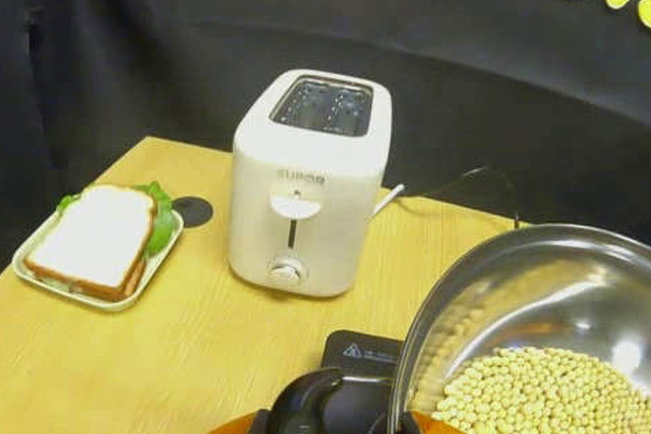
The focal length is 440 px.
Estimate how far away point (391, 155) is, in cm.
61.3
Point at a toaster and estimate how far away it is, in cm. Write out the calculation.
Location: (309, 184)
Edge pixels: (231, 168), (380, 196)
Apparent size = √((380 − 231)² + (196 − 168)²) = 152 px
True size ≈ 11.0 cm
Distance from the camera = focal length × true size ÷ apparent size = 440 × 11.0 ÷ 152 = 31.8 cm
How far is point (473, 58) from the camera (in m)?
0.52
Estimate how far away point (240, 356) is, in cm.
31.4
